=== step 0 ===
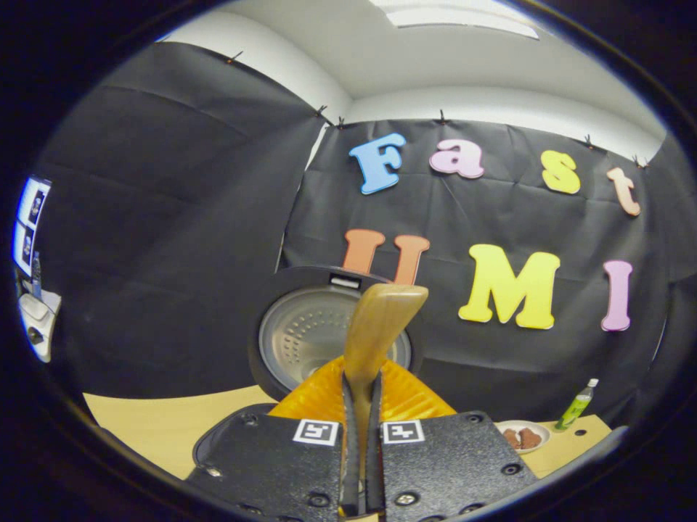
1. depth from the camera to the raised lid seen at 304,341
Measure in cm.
22.6
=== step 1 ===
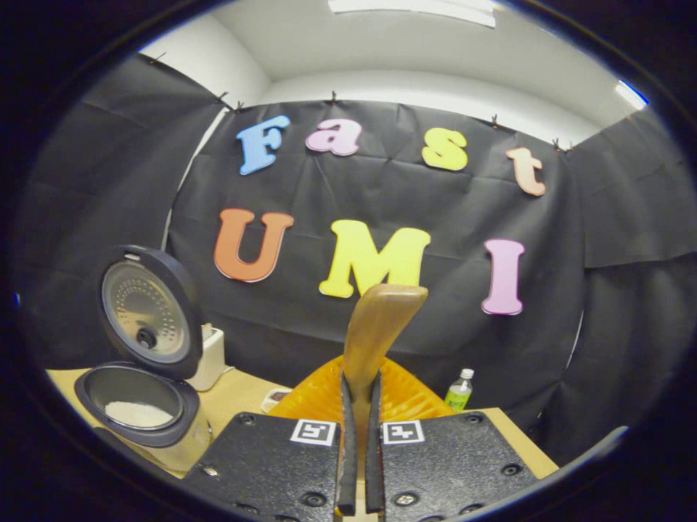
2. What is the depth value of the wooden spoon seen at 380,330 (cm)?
9.2
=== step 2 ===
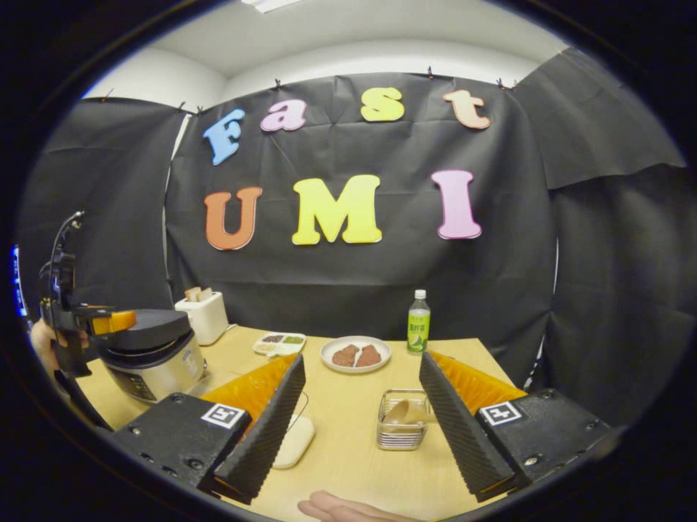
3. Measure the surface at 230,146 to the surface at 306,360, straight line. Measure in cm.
114.6
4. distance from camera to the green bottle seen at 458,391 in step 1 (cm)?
46.5
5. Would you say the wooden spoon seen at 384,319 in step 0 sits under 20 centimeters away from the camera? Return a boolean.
True
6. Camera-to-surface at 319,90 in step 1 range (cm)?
94.4
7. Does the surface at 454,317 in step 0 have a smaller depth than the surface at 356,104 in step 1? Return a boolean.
True
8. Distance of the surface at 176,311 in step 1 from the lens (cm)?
25.2
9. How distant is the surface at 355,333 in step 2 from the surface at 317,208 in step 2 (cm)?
58.9
